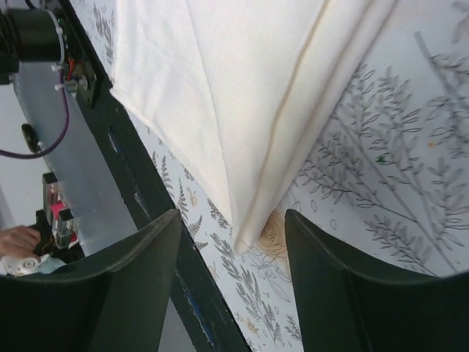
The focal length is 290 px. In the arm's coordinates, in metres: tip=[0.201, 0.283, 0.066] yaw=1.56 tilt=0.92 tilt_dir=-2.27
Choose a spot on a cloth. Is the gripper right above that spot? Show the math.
Cloth: at (238, 82)
Where the gripper would land: (291, 189)
Offset right in the image ≈ -0.046 m
Offset up in the image ≈ 0.065 m
Image right, in the arm's axes = (cos(yaw), sin(yaw)) = (cos(1.56), sin(1.56)) = (0.011, 1.000)
Image up, in the arm's axes = (-sin(yaw), cos(yaw)) = (-1.000, 0.011)
Move = offset right × image right + offset up × image up = -0.046 × (0.011, 1.000) + 0.065 × (-1.000, 0.011) = (-0.066, -0.045) m
New position = tip + move = (0.201, 0.283) + (-0.066, -0.045) = (0.135, 0.238) m
Length of the move = √((-0.066)² + (-0.045)²) = 0.080 m
Lined up (within 0.02 m)? 0.080 ≥ 0.02, so no
